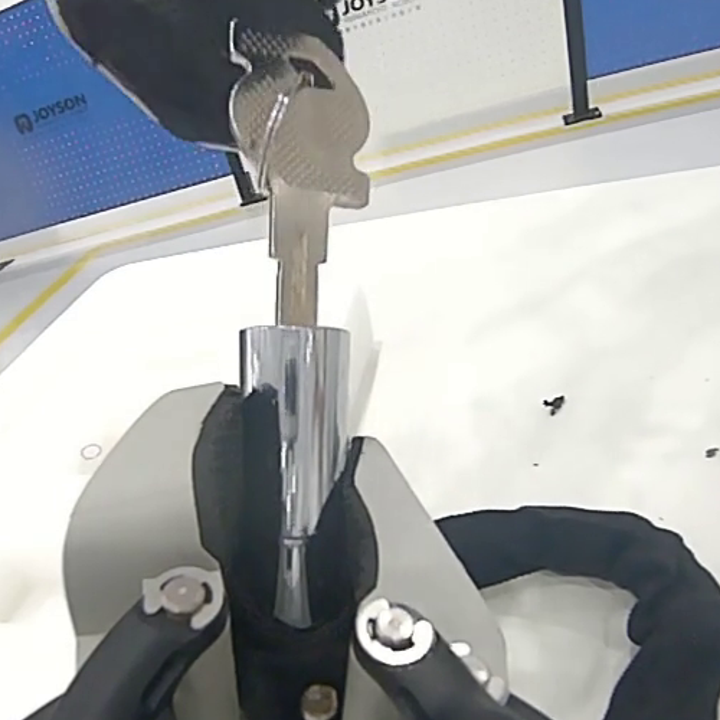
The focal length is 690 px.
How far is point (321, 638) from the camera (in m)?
0.104
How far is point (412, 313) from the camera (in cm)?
45.7
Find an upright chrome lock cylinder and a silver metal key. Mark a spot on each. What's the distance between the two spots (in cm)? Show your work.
Upright chrome lock cylinder: pixel (293, 429), depth ≈ 10.7 cm
Silver metal key: pixel (303, 143), depth ≈ 11.9 cm
Offset across the image ≈ 5.0 cm
Depth offset = 11.9 − 10.7 = 1.2 cm
Straight-line distance = √(offset across the image² + depth offset²) = √(5.0² + 1.2²) = 5.1 cm
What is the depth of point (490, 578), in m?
0.250
